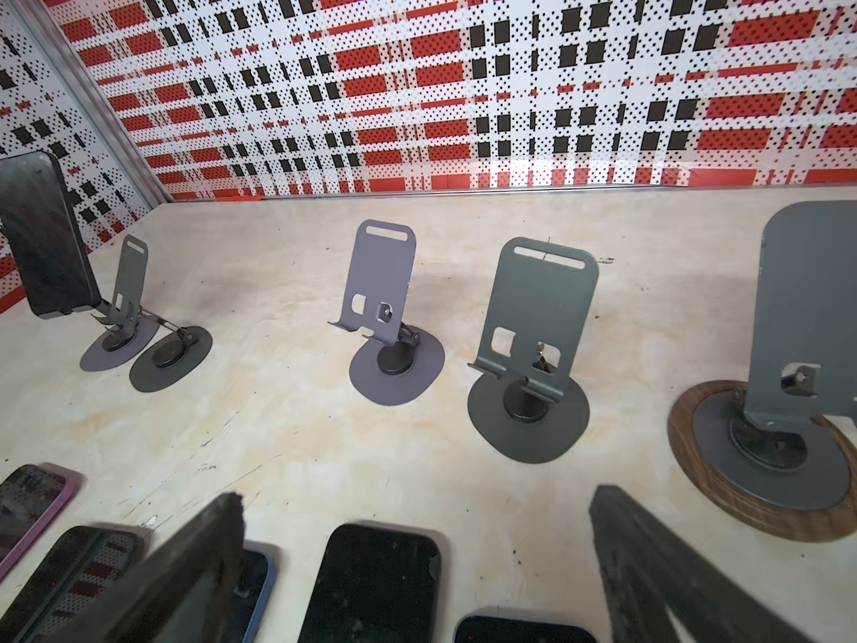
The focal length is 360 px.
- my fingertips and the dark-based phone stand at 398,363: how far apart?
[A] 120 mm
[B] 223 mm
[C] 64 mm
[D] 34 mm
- B
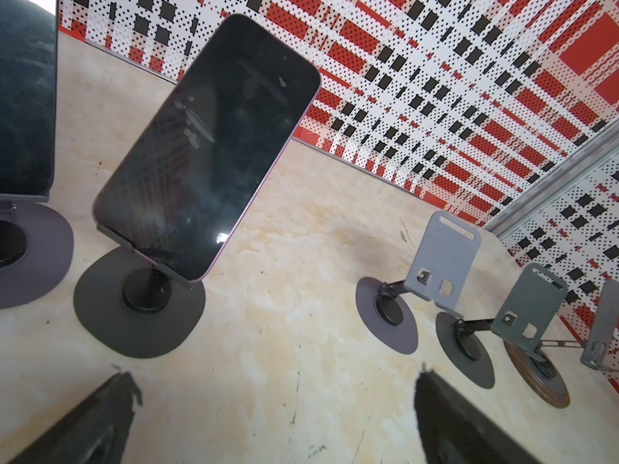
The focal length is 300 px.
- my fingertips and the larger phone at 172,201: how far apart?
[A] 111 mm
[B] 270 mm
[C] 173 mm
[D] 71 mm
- A
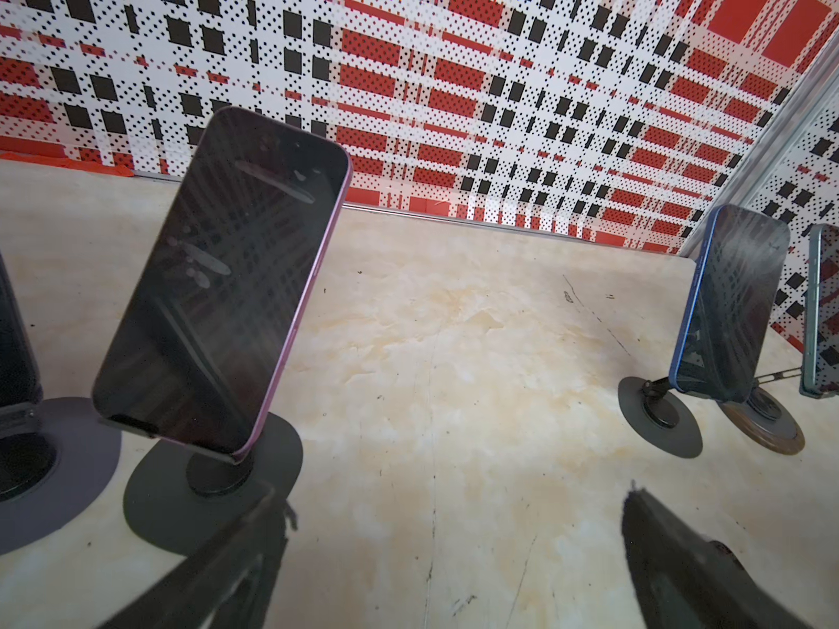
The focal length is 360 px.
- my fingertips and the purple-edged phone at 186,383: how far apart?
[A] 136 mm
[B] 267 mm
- A
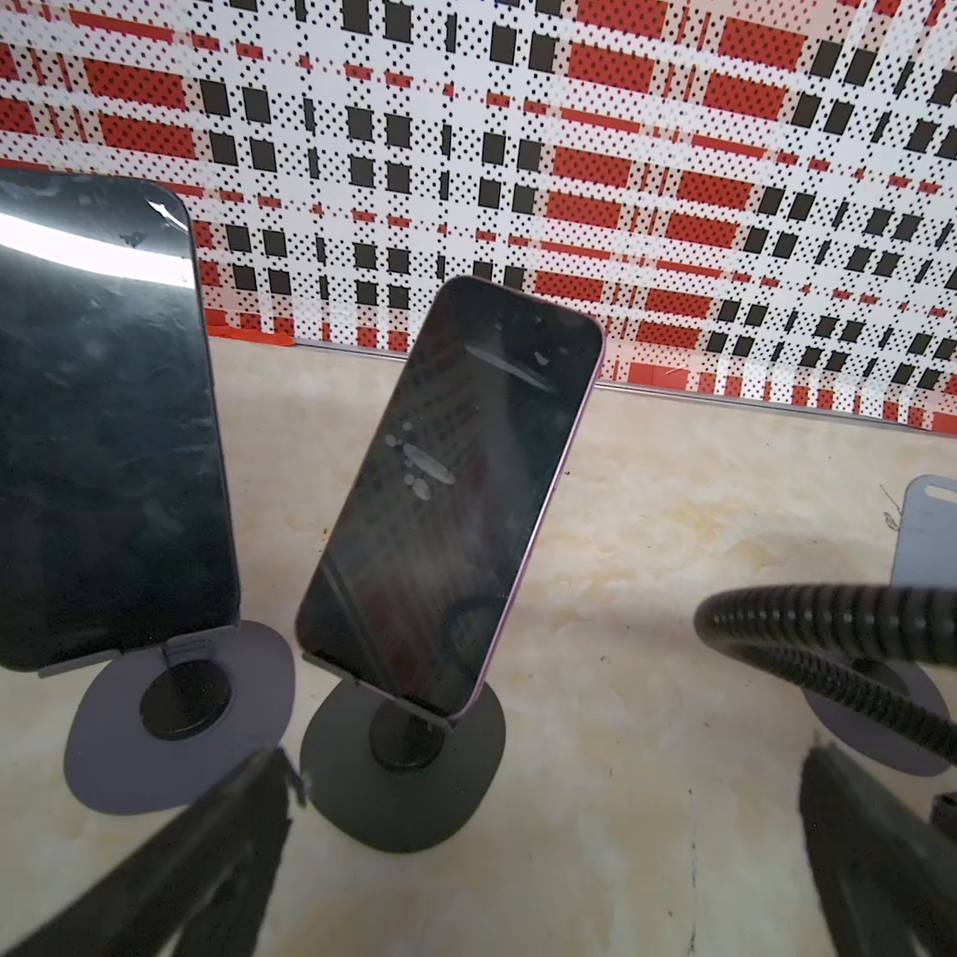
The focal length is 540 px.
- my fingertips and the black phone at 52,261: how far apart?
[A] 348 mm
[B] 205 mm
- B
